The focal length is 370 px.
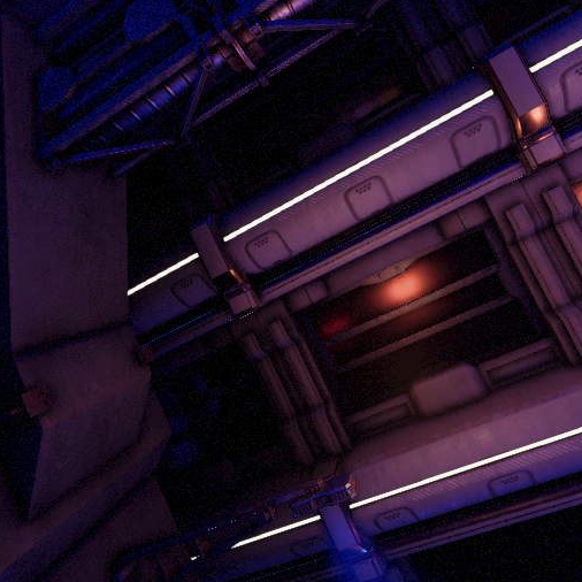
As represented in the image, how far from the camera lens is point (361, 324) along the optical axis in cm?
684

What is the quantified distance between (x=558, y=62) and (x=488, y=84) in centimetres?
88

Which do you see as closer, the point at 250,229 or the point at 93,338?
the point at 93,338

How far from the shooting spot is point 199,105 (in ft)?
23.5

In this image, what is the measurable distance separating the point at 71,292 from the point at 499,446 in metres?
6.02

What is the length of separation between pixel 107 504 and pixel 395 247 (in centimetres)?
554

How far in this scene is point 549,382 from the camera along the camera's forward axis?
216 inches

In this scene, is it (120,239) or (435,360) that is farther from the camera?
(435,360)

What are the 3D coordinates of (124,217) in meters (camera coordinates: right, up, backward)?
(-2.28, 1.03, -5.20)

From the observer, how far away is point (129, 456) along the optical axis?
213 inches

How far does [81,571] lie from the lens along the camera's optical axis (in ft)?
15.1

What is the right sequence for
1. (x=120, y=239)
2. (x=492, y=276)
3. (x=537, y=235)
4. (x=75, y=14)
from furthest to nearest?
1. (x=492, y=276)
2. (x=537, y=235)
3. (x=120, y=239)
4. (x=75, y=14)

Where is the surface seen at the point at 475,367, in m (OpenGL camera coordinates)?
(3.16, -1.28, -6.19)

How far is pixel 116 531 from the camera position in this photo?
5116mm

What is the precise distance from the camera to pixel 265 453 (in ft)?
24.7

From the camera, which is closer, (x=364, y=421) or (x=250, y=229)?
(x=250, y=229)

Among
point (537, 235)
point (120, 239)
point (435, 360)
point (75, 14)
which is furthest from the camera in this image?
point (435, 360)

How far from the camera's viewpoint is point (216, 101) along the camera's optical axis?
4301 millimetres

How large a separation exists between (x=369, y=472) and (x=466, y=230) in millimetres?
4262

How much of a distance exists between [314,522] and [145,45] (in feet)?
23.0

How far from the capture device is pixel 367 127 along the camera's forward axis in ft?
20.3

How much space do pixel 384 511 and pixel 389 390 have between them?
1.87 meters

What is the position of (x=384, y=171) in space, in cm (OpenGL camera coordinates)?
(139, 177, -521)
